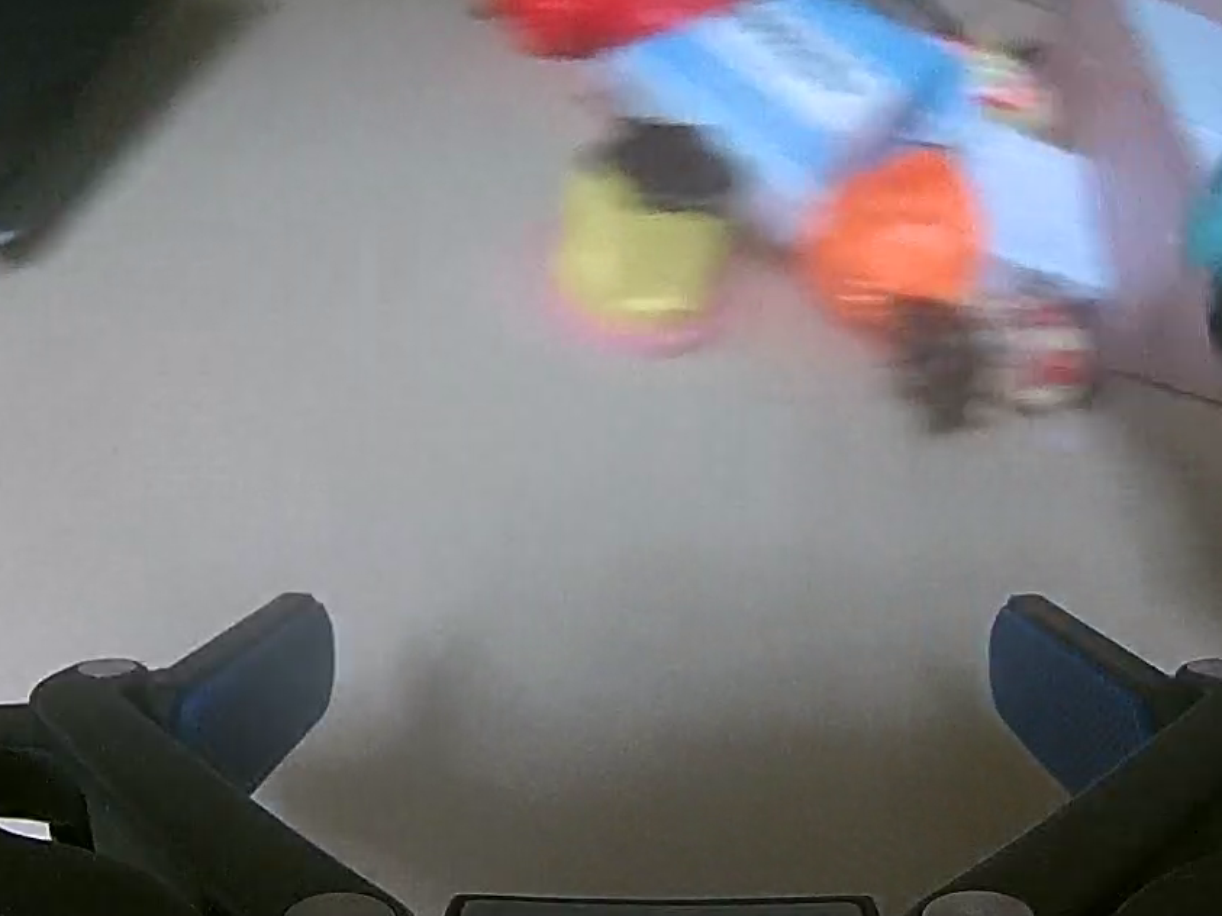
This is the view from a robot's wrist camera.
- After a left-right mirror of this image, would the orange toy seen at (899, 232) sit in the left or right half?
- left
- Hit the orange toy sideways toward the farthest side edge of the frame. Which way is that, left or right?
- left
